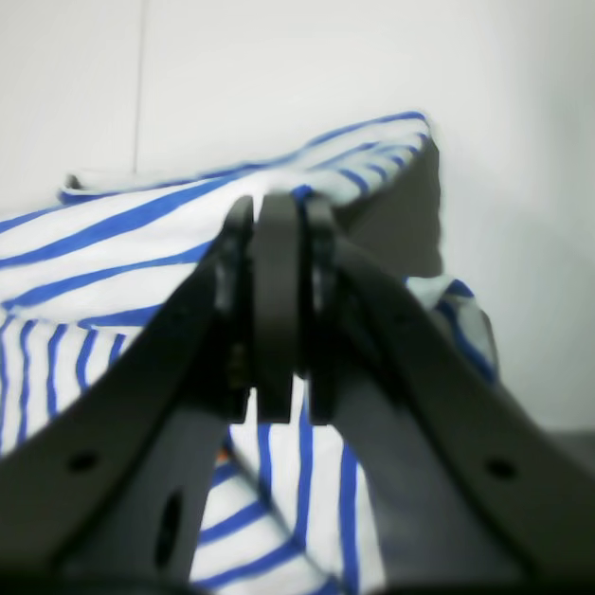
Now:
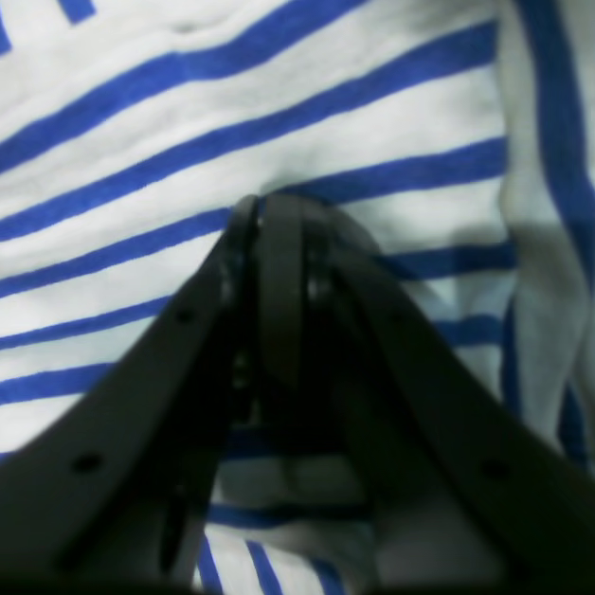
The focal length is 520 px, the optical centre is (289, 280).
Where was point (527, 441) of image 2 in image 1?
on the gripper
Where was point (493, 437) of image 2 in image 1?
on the gripper
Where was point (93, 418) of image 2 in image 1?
on the gripper
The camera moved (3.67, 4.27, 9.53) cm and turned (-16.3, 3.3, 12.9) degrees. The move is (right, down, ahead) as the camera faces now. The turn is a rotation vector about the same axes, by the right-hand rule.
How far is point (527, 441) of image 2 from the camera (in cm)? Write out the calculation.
Match in image 1: it moves with the camera, so can't triangulate
Depth: about 6.1 cm
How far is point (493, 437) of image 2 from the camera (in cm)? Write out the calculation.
Match in image 1: it moves with the camera, so can't triangulate
Depth: about 6.1 cm
